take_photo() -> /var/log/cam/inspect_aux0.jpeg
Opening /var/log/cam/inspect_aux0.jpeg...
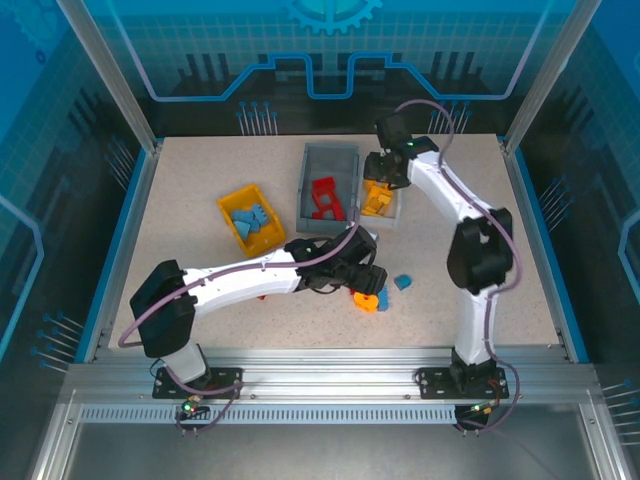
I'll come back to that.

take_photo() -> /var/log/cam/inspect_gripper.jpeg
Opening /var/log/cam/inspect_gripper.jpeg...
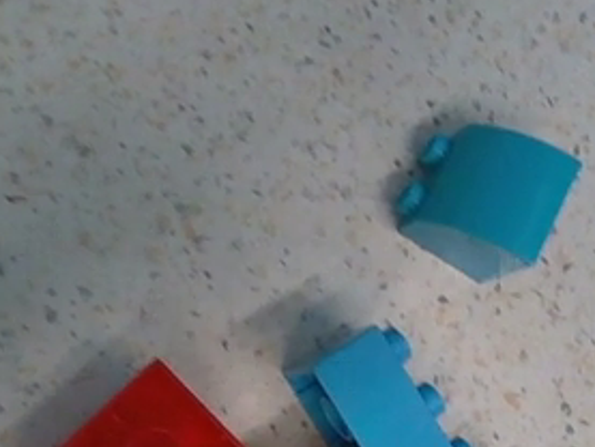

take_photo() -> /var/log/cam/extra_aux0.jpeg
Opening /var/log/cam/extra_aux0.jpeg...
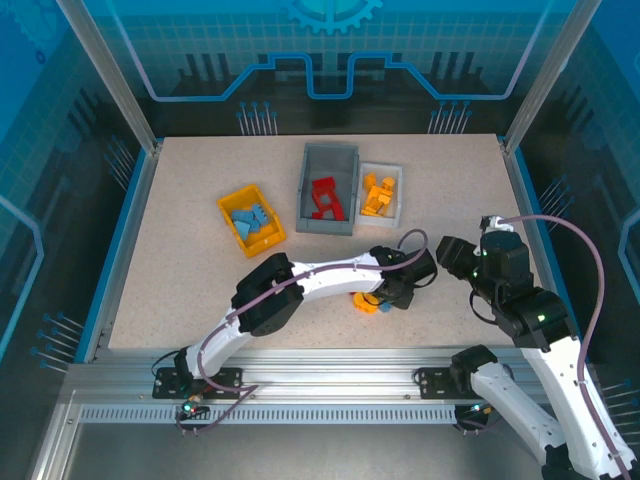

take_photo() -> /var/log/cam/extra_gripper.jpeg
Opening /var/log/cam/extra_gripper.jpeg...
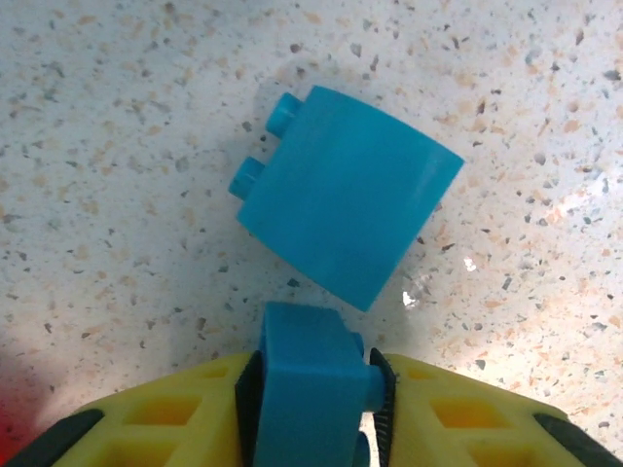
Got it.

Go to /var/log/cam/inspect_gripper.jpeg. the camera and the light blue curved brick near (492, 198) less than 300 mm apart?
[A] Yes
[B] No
[A]
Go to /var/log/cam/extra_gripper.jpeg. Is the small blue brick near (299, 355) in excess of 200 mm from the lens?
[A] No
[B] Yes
[A]
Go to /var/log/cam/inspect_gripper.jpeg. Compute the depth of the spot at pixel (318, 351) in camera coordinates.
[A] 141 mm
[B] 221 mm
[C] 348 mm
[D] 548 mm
[B]
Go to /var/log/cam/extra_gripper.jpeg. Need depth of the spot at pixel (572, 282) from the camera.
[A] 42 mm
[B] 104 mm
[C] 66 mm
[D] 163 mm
[B]
